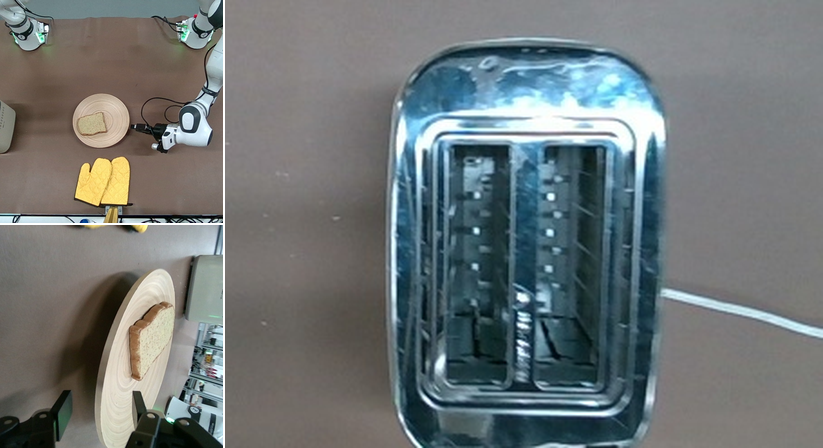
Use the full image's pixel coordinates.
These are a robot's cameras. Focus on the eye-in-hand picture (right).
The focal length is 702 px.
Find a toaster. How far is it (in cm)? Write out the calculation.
Pixel: (530, 257)
Edges: (389, 255), (661, 260)
Apparent size = √((661 − 389)² + (260 − 255)²) = 272 px
Real size ≈ 15.3 cm
Distance = focal length × real size ÷ apparent size = 702 × 15.3 ÷ 272 = 39.5 cm
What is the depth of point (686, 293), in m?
0.57
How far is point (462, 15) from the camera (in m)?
0.56
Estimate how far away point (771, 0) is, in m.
0.54
